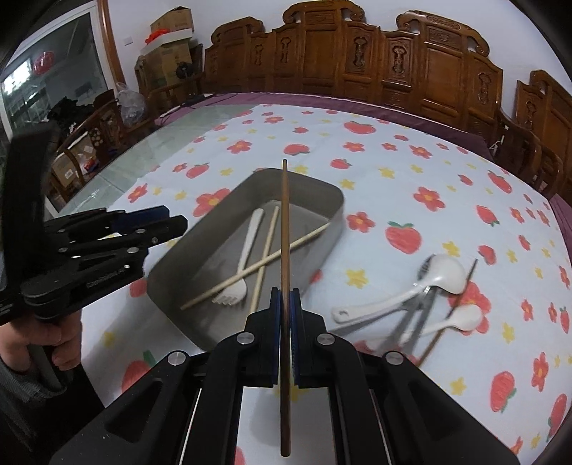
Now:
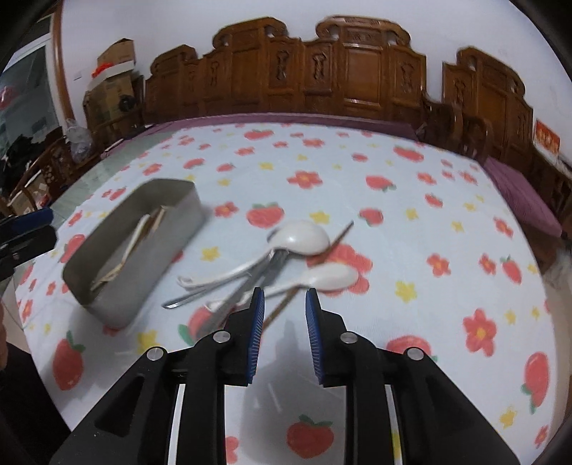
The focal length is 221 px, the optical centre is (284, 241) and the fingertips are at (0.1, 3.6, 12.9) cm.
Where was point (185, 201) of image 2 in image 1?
[338, 213]
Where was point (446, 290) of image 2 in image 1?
[529, 334]
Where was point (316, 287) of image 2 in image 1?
[458, 328]
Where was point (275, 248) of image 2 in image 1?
[430, 285]
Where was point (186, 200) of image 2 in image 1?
[339, 211]
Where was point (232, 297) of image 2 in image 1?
[393, 334]
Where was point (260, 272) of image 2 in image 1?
[415, 308]
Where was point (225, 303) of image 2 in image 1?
[388, 341]
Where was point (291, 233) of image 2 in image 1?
[442, 269]
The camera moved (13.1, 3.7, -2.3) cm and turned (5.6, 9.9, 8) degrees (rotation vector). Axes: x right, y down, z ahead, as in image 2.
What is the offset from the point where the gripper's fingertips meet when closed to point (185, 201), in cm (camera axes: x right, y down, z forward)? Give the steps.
In image 1: (338, 213)
Lens distortion: too large to triangulate
Estimated depth: about 24.1 cm
Right of the camera: about -11.9 cm
Down from the camera: about -4.7 cm
From the fingertips = (right, down, depth) - fingertips = (-11.9, -4.7, 24.1) - (0.1, 3.6, 12.9) = (-12.0, -8.3, 11.2) cm
Would closing now pinch that exact spot? no
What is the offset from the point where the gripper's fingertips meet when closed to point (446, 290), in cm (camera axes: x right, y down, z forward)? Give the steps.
In image 1: (529, 334)
Lens distortion: too large to triangulate
Estimated depth: about 19.1 cm
Right of the camera: about 17.8 cm
Down from the camera: about 5.4 cm
From the fingertips = (right, down, depth) - fingertips = (17.8, 5.4, 19.1) - (0.1, 3.6, 12.9) = (17.7, 1.8, 6.2) cm
Would closing now pinch that exact spot? no
